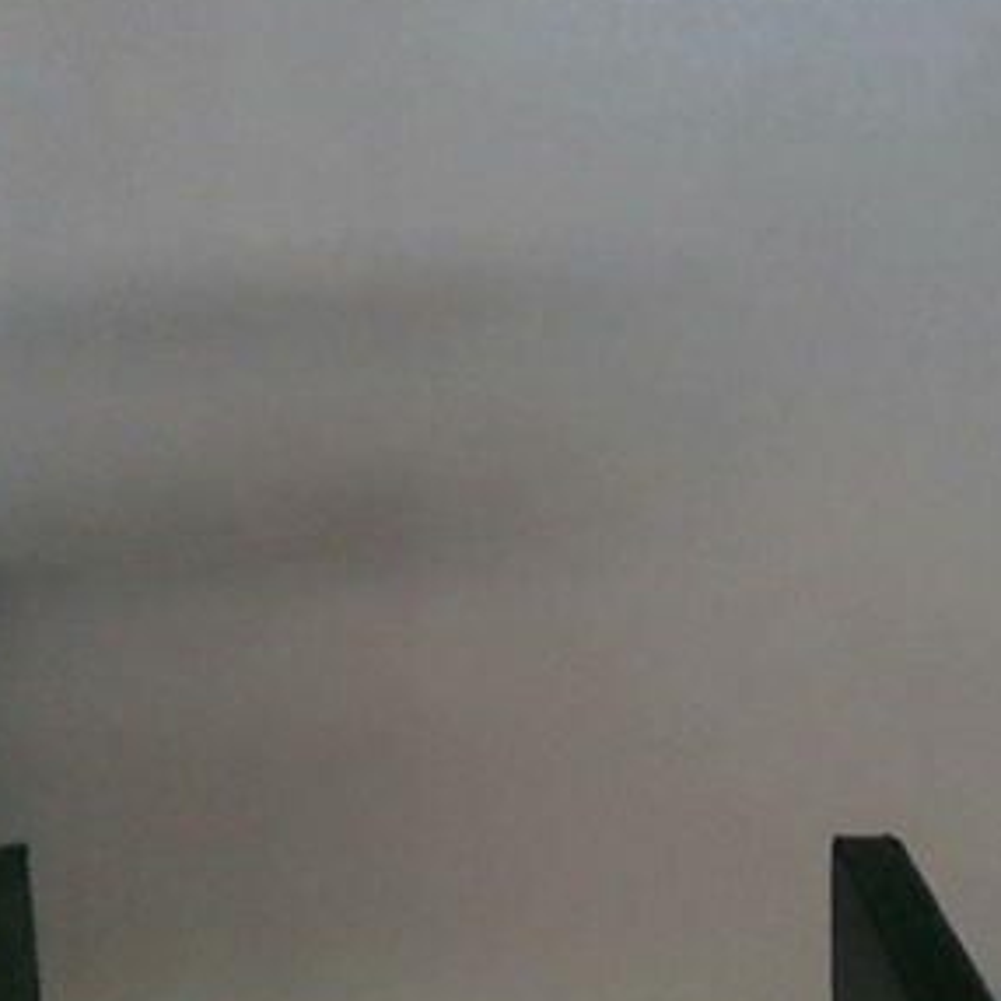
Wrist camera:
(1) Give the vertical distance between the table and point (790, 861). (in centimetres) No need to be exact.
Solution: about 0 centimetres
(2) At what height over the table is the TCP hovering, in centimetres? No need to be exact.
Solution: about 43 centimetres
